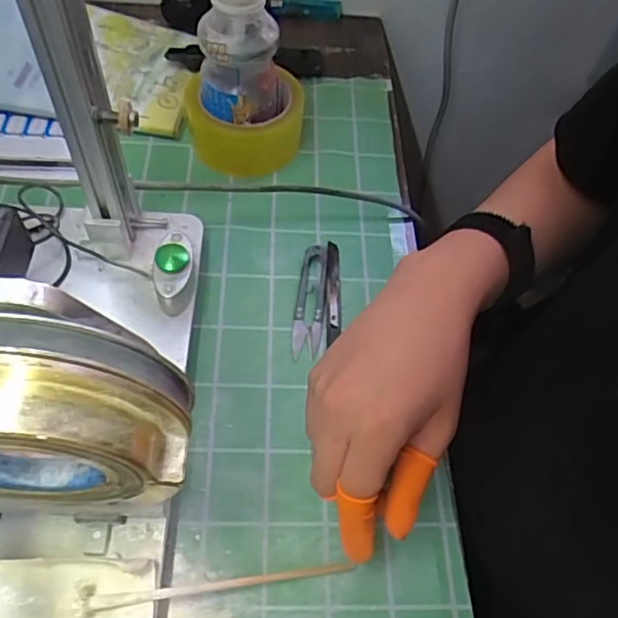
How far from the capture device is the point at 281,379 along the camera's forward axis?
0.429 metres

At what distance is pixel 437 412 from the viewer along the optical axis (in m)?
0.322

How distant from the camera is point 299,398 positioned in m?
0.423

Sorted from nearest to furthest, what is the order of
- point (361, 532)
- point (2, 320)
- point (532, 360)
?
1. point (2, 320)
2. point (361, 532)
3. point (532, 360)

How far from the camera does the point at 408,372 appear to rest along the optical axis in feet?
1.026

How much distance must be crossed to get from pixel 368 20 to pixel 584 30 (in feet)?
0.859

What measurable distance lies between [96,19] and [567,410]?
1.785 feet

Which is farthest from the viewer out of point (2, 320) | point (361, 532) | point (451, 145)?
point (451, 145)

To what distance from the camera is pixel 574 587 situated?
1.192 feet

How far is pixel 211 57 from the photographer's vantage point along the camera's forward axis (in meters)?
0.448

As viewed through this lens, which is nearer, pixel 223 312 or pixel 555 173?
pixel 555 173

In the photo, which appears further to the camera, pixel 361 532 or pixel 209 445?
pixel 209 445

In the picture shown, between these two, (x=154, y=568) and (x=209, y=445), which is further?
(x=209, y=445)

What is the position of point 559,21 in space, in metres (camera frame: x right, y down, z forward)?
(0.287, -0.329, 0.681)

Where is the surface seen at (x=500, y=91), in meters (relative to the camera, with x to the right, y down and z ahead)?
(0.235, -0.267, 0.730)

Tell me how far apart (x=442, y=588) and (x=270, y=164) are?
0.355 metres

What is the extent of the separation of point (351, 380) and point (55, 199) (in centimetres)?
29.9

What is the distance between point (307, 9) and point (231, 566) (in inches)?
21.70

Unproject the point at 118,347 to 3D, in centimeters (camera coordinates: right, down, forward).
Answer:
(-7.2, 1.5, 22.6)

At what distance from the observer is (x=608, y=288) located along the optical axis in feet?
1.223

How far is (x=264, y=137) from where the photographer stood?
495 mm

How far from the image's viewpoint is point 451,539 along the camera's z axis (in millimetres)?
382

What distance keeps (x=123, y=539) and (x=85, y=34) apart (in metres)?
0.284
